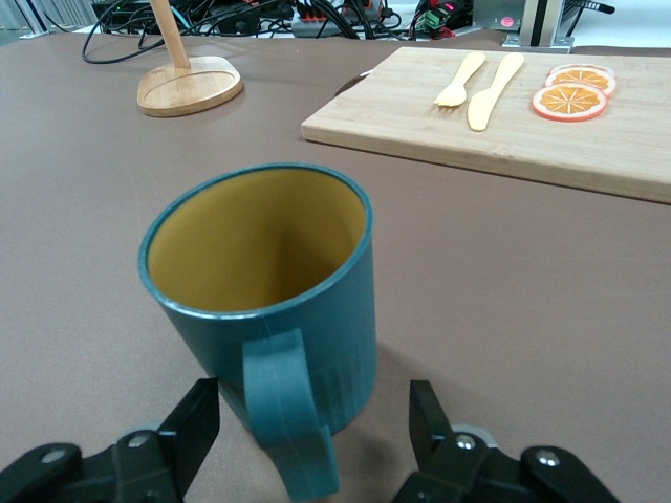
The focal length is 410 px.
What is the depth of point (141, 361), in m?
0.225
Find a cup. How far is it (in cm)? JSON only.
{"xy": [255, 262], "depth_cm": 19.2}
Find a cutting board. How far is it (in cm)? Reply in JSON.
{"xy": [615, 152], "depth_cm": 29.3}
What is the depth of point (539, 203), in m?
0.286
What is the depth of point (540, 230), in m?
0.265
